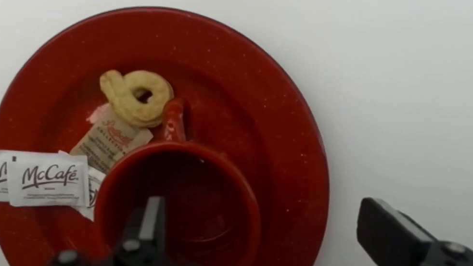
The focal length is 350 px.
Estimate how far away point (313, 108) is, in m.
0.25
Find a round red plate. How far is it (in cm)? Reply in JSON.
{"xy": [249, 119], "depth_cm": 25.1}
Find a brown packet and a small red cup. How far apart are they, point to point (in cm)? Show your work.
Brown packet: at (112, 138), depth: about 27.7 cm
Small red cup: at (174, 170), depth: about 27.3 cm
Difference across the image: about 5.5 cm
Depth difference = 27.7 - 27.3 = 0.4 cm
Straight-line distance = sqrt(difference across the image^2 + depth difference^2) = sqrt(5.5^2 + 0.4^2) = 5.5 cm
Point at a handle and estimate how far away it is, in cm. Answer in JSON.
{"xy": [174, 134], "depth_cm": 20.4}
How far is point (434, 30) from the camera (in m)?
0.23
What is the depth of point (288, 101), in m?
0.24
